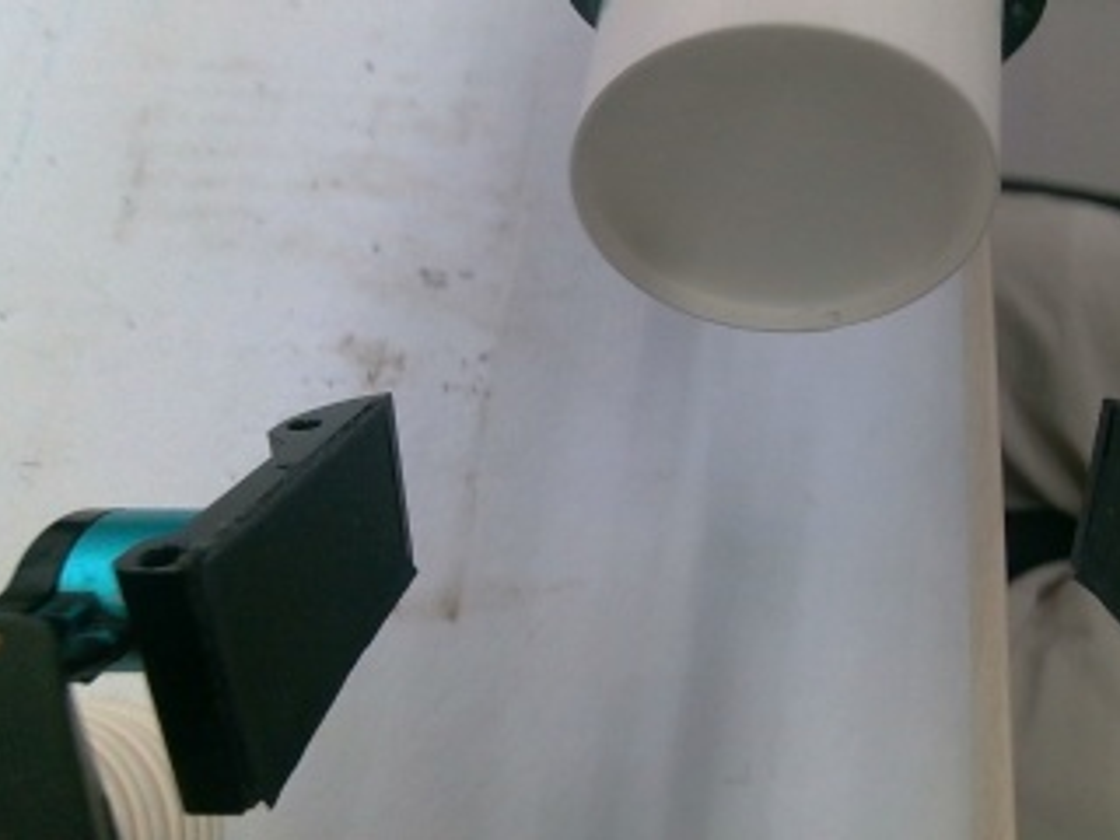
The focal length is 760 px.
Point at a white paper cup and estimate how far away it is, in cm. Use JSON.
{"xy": [782, 176], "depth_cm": 12.1}
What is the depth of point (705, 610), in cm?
20.6
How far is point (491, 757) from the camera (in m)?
0.193
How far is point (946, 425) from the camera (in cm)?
22.6
